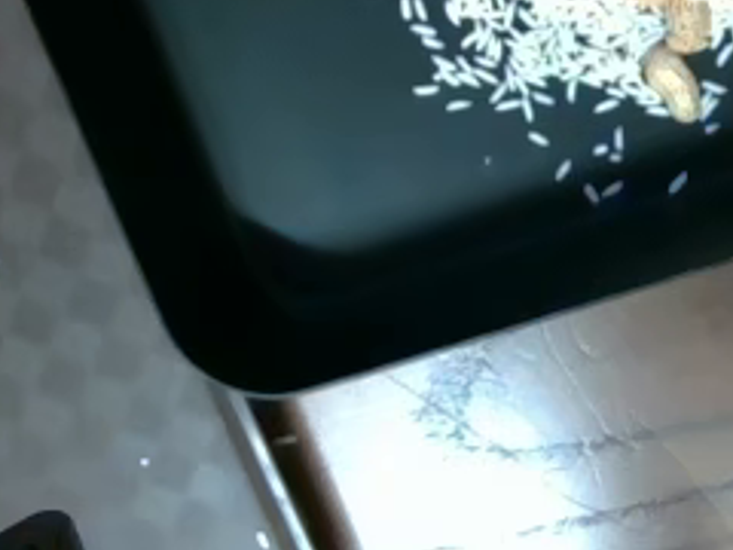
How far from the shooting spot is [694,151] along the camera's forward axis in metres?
0.244

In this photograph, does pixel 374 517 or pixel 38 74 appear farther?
pixel 374 517

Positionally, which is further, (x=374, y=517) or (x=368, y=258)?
(x=374, y=517)

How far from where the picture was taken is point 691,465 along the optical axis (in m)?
0.272

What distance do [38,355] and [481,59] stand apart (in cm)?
14.6

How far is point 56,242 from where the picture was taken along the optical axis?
280mm

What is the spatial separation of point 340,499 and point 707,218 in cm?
13.2

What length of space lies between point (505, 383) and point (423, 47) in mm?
94

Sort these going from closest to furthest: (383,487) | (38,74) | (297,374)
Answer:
(297,374) → (38,74) → (383,487)

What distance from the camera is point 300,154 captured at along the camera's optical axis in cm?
26.2

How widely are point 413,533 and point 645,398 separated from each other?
78mm

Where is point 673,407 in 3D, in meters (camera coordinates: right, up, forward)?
(0.086, -0.037, 0.268)

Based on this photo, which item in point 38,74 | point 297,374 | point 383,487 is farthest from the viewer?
point 383,487

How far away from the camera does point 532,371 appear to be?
0.272 meters

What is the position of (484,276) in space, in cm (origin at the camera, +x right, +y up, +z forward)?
(3.1, 0.0, 25.7)

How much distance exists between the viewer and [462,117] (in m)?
0.252

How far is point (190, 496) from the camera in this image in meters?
0.296

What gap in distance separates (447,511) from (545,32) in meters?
0.138

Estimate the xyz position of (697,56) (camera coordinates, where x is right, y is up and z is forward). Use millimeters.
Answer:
(83, 55, 236)

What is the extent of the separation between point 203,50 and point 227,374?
0.269 feet

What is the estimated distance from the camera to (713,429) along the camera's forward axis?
10.56 inches

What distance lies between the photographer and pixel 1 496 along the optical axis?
305mm

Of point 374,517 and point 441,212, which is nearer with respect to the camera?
point 441,212
